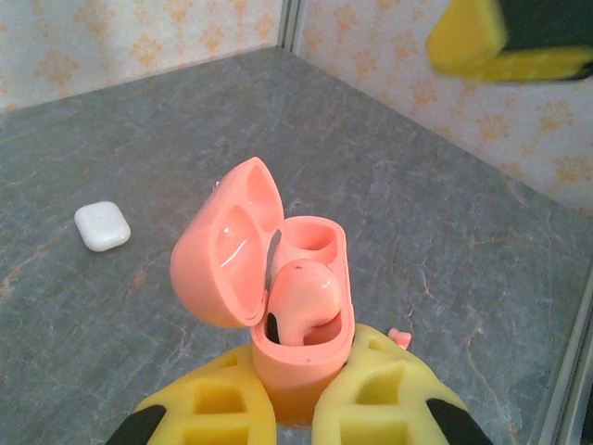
| camera proximity point (124, 402) vs point (360, 183) | point (124, 402) |
| depth at the pink charging case @ (306, 366) | 67mm |
| range to point (552, 199) | 585mm |
| range point (579, 195) to the pink charging case @ (306, 366) | 724mm |
